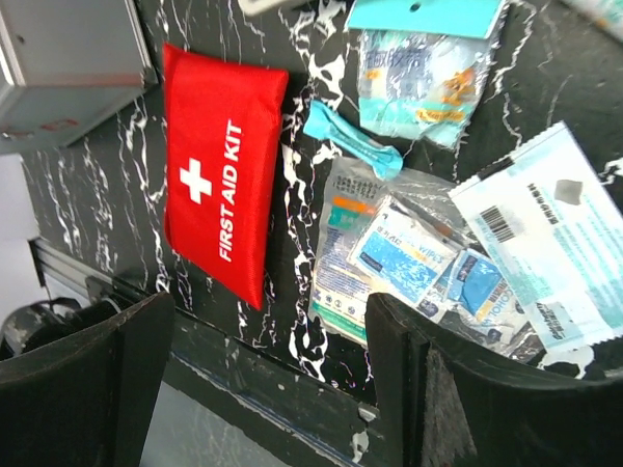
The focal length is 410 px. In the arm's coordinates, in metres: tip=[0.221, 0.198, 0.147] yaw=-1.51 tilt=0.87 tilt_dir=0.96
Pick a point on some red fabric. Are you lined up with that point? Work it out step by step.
Red fabric: at (222, 104)
Where the gripper would land if it went straight down: (417, 224)
Gap right in the picture ≈ -0.144 m
Gap up in the picture ≈ 0.061 m
Picture right, in the arm's axes = (cos(yaw), sin(yaw)) = (cos(-1.51), sin(-1.51)) = (0.061, -0.998)
Picture up, in the arm's axes = (-sin(yaw), cos(yaw)) = (0.998, 0.061)
Move = gap right × picture right + gap up × picture up = -0.144 × (0.061, -0.998) + 0.061 × (0.998, 0.061) = (0.052, 0.147) m
New position = tip + move = (0.221, 0.198) + (0.052, 0.147) = (0.273, 0.345) m
Distance to move = √(0.052² + 0.147²) = 0.156 m
Lined up (within 0.02 m)? 0.156 ≥ 0.02, so no
